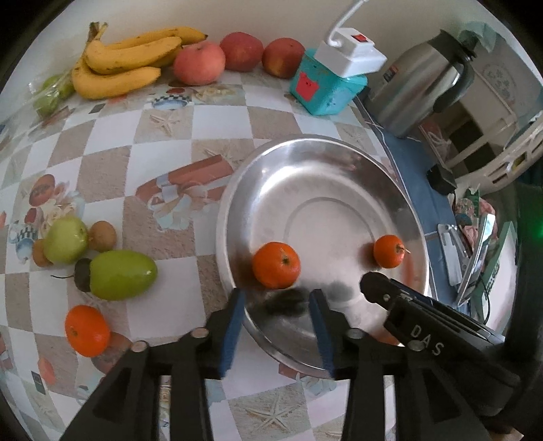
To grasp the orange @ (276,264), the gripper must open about 3.6 centimetres.
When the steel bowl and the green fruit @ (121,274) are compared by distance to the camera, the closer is the green fruit.
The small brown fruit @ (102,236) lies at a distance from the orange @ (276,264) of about 13.7 centimetres.
